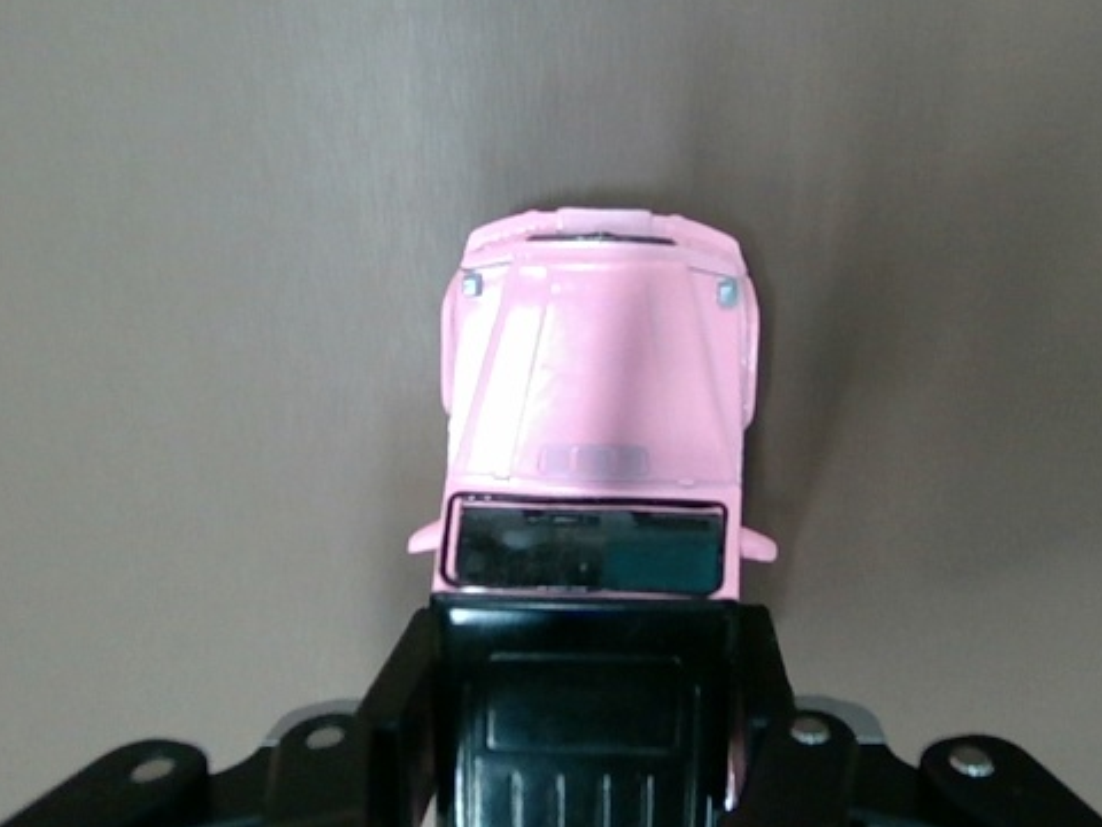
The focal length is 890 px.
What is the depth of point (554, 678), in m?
0.12
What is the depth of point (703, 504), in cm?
13.2
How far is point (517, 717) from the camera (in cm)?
12.5
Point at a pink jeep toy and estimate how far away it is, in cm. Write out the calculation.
Pixel: (600, 327)
Endpoints: (591, 596), (598, 210)
Span in pixels = sqrt((598 - 591)^2 + (596 - 210)^2) = 386 px
Physical span: about 5.8 cm
Depth = focal length * physical span / span in pixels = 890 * 5.8 / 386 = 13.4 cm
